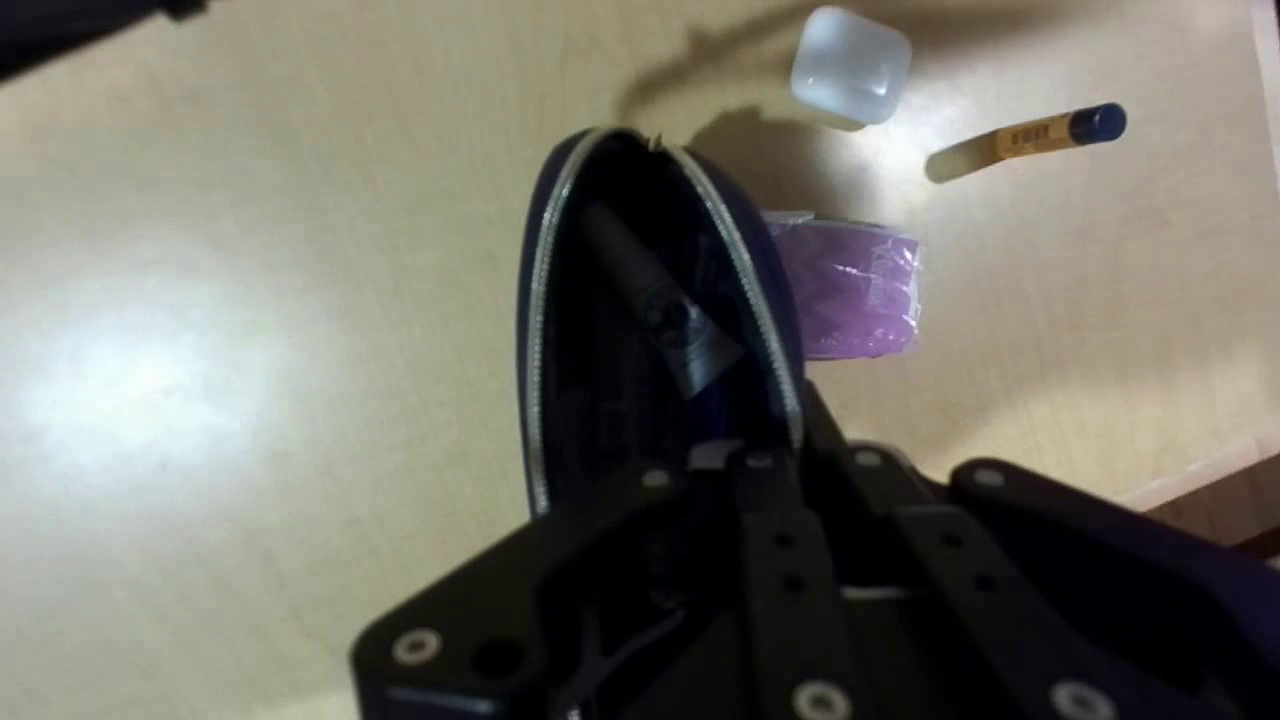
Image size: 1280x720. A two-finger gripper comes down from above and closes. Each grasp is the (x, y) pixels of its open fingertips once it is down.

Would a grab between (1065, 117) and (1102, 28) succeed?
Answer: No

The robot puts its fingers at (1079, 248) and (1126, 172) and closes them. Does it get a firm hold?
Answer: No

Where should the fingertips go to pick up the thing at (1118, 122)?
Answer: [[1051, 92], [1060, 174]]

